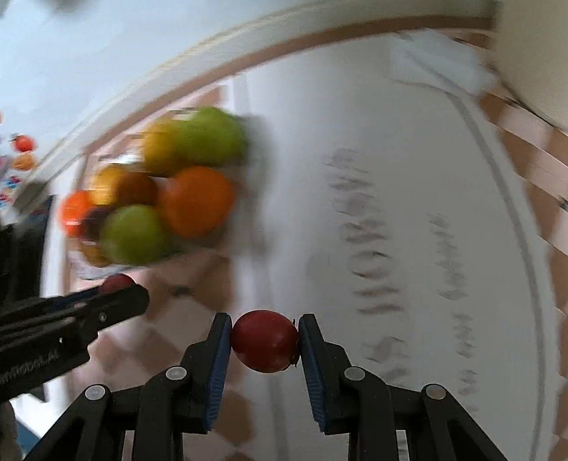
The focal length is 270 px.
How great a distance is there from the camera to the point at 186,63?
1.054ft

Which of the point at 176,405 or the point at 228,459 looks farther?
the point at 228,459

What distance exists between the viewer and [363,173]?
0.23 m

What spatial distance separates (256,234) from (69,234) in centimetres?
24.6

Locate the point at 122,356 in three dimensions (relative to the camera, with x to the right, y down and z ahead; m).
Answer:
(-0.178, 0.138, 0.242)

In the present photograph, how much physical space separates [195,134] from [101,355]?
0.908 feet

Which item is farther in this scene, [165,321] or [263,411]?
[165,321]

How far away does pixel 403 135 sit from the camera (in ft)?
0.74

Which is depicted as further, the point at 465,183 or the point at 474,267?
the point at 465,183

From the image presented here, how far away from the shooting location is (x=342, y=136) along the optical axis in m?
0.24

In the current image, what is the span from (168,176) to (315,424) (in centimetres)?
25.7

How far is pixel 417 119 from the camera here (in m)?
0.22

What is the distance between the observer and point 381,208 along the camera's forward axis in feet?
0.69

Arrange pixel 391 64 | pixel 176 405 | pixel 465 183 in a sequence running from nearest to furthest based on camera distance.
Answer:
pixel 176 405 → pixel 465 183 → pixel 391 64

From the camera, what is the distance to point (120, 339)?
0.25 metres

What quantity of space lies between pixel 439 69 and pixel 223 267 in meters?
0.30

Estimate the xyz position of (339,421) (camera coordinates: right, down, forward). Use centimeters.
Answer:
(1.5, 4.9, 5.8)

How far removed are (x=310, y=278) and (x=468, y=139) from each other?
0.20m

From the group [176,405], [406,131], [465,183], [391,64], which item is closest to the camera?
[176,405]

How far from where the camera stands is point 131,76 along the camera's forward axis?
0.32 meters

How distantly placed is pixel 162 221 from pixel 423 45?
341 mm

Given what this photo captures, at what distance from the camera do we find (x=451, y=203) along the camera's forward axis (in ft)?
0.64

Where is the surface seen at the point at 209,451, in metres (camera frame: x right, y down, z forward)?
(-0.064, 0.201, 0.183)
